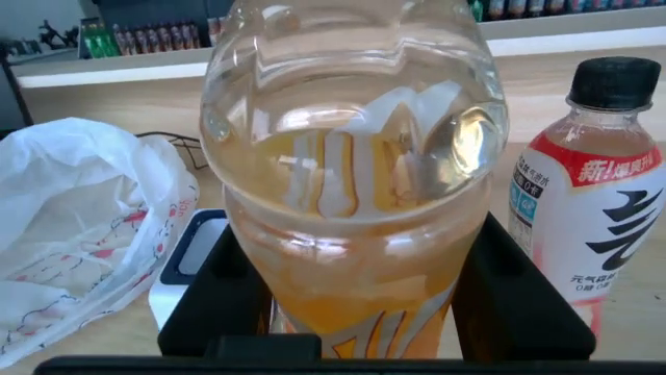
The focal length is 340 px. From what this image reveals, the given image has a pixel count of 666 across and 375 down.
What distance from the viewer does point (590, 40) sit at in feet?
1.126

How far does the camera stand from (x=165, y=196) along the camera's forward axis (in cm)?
41.1

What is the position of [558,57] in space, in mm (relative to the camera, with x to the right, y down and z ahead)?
(287, -163, 430)

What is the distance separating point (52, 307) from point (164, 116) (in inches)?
16.37

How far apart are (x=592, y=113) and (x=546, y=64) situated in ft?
1.140

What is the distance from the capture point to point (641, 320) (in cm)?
26.7

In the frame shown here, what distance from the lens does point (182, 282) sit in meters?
0.279

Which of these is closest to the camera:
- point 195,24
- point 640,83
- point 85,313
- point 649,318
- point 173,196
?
point 640,83

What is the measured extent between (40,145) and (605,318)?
2.158 feet

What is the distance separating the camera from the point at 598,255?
0.161m

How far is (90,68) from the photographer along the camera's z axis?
22.60 inches

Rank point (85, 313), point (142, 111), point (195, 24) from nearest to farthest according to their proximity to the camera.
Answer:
point (85, 313)
point (142, 111)
point (195, 24)

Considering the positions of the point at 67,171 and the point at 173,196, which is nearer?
the point at 173,196

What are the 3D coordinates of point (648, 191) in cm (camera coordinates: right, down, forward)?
(13.4, 0.2, 14.4)

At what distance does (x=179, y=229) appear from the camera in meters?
0.400

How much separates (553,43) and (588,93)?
257 millimetres

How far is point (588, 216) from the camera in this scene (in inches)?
5.99

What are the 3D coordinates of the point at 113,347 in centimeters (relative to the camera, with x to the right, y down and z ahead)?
(-19.4, 14.3, 30.3)

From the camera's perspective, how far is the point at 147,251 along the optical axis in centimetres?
37.5

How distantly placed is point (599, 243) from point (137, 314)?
0.371m

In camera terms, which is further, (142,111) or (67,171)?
(142,111)

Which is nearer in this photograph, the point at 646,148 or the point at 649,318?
the point at 646,148

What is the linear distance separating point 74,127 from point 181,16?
169.1 centimetres
